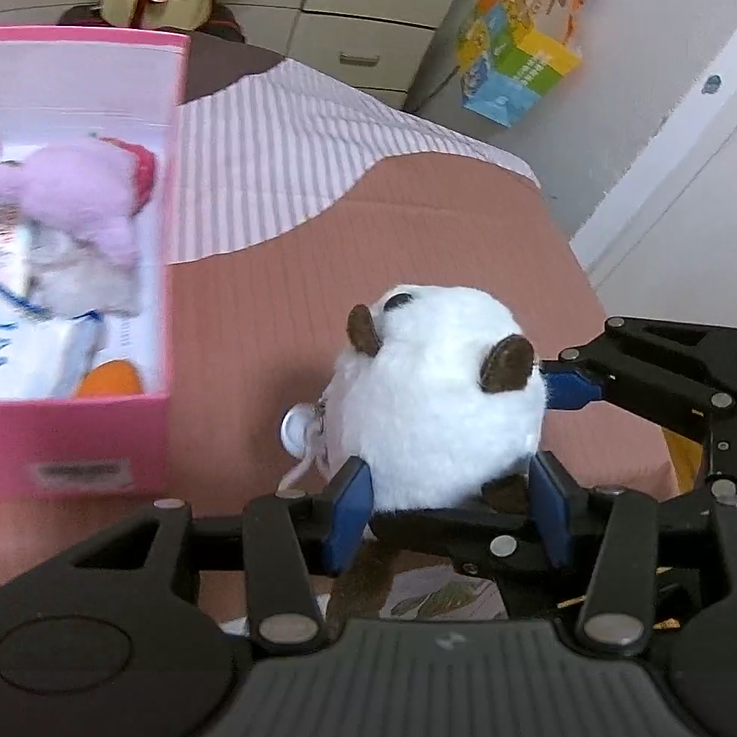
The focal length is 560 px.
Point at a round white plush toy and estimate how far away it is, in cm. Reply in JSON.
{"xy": [442, 392], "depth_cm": 15.6}
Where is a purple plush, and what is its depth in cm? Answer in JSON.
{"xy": [85, 192], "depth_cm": 24.2}
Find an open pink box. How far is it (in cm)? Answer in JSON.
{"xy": [70, 467], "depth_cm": 19.7}
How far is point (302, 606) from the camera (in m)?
0.061
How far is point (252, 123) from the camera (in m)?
0.446
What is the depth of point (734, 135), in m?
0.777
